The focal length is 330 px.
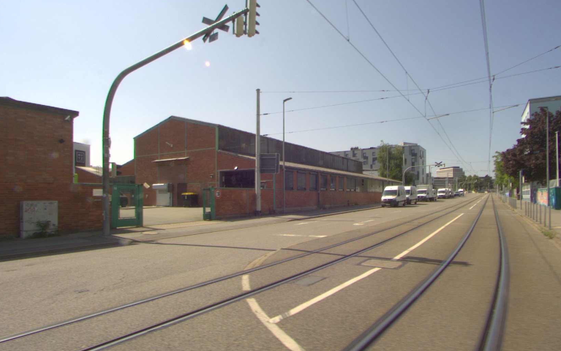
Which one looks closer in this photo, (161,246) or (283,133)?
(161,246)

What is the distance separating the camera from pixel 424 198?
191ft

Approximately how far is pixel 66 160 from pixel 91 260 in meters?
7.65

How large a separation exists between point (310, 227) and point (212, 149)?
1656 centimetres

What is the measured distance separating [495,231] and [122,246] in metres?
14.6

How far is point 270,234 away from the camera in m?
14.6

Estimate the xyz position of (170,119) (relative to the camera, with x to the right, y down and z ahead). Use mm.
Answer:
(-11160, -5437, 34928)

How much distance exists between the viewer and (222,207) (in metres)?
22.3

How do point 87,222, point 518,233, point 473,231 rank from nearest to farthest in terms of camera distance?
point 518,233 < point 473,231 < point 87,222

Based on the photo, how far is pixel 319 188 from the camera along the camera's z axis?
112 feet

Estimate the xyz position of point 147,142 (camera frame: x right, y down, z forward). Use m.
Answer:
(-14.32, -3.39, 36.85)

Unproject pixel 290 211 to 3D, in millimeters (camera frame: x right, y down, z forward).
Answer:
(872, 3077, 29517)

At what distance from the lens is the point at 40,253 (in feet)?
34.7

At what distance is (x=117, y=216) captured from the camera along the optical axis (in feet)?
53.0

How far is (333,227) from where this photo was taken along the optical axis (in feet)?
57.2

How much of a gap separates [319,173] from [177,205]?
14599mm

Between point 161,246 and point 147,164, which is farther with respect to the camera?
point 147,164

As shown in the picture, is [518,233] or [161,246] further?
[518,233]

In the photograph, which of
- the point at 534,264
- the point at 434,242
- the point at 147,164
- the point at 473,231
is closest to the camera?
the point at 534,264

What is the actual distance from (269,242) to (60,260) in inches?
239

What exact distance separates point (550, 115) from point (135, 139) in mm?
48627

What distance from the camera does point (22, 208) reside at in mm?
13312

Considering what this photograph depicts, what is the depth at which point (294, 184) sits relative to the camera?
99.5 feet
